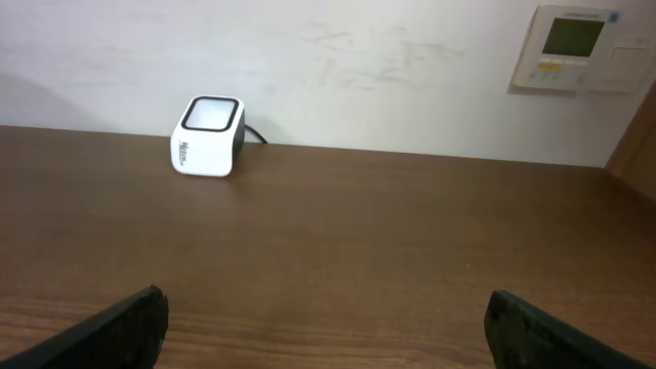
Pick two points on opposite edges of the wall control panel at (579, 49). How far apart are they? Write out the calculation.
Real size ≈ 14.9 cm
Edge pixels: (525, 45), (610, 52)
Size in pixels = √((610 - 525)² + (52 - 45)²) = 85 px
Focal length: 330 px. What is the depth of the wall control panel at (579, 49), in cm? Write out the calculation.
Depth = focal length · real size / size in pixels = 330 · 14.9 / 85 = 57.8 cm
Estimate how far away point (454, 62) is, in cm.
56.4
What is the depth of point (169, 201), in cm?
43.6
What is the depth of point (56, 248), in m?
0.345
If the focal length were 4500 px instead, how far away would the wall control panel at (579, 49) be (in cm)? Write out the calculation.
Depth = focal length · real size / size in pixels = 4500 · 14.9 / 85 = 788.8 cm
